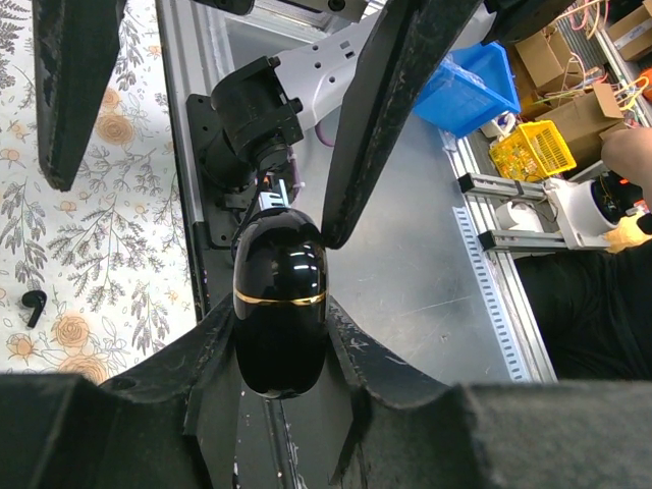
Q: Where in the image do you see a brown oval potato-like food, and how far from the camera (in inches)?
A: I'd need a view that shows the brown oval potato-like food, and this one doesn't.
Q: How far from the camera would you say the surface at (566,19) is? Measure in inches. Reply in plain English.
A: The depth at the surface at (566,19) is 136.8 in.
Q: What is the true 3D distance from the glossy black charging case located at (280,307) to the surface at (107,39)? Measure in inches. Reply in plain English.
A: The distance of the glossy black charging case located at (280,307) from the surface at (107,39) is about 3.3 in.
